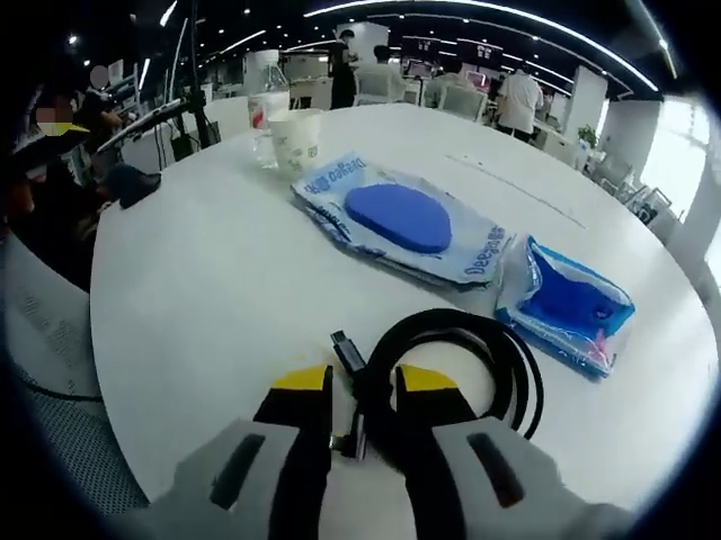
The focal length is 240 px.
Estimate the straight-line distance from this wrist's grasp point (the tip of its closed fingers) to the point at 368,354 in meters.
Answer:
0.011

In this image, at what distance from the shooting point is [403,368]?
10.0cm

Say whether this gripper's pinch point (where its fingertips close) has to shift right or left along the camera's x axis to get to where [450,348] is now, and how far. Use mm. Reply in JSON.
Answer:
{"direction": "right", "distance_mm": 43}

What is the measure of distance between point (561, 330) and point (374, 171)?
0.833ft

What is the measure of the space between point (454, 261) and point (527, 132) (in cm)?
261.6

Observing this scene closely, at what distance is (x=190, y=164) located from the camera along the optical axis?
354mm

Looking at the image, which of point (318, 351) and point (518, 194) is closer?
point (318, 351)

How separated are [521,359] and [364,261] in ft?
0.452

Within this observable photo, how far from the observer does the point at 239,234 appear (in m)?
0.206

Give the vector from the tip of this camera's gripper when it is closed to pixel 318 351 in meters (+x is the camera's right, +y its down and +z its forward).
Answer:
(-0.039, -0.004, 0.007)

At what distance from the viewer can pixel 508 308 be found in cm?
15.0

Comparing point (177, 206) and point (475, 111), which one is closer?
point (177, 206)

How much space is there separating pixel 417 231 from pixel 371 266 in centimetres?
5.2

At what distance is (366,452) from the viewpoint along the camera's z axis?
0.306 ft

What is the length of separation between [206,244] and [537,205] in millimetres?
442

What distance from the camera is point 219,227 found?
0.212 m

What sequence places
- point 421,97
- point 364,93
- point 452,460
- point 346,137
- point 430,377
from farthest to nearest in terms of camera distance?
point 421,97 → point 364,93 → point 346,137 → point 430,377 → point 452,460

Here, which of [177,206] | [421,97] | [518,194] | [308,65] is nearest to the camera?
[177,206]

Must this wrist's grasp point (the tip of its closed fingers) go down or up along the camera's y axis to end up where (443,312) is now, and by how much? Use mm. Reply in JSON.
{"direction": "up", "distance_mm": 26}

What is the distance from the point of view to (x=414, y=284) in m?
0.174

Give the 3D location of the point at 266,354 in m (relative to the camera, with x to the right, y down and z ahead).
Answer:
(-0.060, 0.054, 0.130)

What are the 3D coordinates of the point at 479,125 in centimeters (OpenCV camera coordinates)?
(43.9, -53.9, 71.1)

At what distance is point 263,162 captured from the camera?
309mm

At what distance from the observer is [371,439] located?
9.7cm

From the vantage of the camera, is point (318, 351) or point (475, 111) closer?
point (318, 351)

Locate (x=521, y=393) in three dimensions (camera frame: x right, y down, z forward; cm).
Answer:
(9.7, 7.9, 10.8)

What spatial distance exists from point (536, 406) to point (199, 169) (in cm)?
53.9
